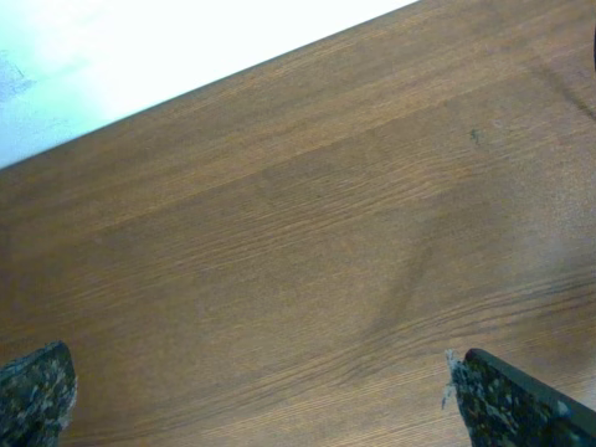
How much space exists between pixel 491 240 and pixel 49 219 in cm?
57.8

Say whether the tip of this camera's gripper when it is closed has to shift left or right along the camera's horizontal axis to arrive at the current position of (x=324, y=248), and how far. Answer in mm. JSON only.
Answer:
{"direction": "right", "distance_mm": 38}

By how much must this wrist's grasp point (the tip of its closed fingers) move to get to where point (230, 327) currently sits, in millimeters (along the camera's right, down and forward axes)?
(-76, 92, 389)

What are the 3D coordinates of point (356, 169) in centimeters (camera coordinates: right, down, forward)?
(7.2, -6.7, 50.7)

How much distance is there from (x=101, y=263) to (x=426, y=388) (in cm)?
42.9

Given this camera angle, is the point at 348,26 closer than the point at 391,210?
No

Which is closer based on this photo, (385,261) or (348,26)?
(385,261)

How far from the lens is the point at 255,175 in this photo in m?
0.523

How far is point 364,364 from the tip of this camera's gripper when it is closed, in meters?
0.390

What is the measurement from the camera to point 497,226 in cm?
47.1

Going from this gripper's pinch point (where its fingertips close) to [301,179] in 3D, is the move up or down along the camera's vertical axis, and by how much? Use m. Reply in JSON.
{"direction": "up", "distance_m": 0.090}

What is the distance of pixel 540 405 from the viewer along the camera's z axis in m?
0.072

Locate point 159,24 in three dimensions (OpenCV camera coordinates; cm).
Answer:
(-15.7, -22.5, 44.4)

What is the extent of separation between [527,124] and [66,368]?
1.766 feet

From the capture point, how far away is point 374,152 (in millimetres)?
509

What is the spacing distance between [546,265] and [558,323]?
62 mm

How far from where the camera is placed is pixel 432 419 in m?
0.435

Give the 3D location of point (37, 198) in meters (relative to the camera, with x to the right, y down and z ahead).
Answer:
(-0.378, -0.037, 0.560)

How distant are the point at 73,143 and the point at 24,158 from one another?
8.4 centimetres

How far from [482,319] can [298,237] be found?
22.4cm

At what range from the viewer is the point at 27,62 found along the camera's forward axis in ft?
1.409

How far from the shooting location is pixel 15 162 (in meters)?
0.578

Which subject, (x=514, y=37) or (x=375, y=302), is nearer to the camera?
(x=375, y=302)

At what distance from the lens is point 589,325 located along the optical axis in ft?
1.433

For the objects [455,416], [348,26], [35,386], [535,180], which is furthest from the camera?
[348,26]

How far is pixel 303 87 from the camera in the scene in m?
0.541

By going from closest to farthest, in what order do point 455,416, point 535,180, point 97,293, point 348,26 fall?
point 455,416
point 535,180
point 97,293
point 348,26
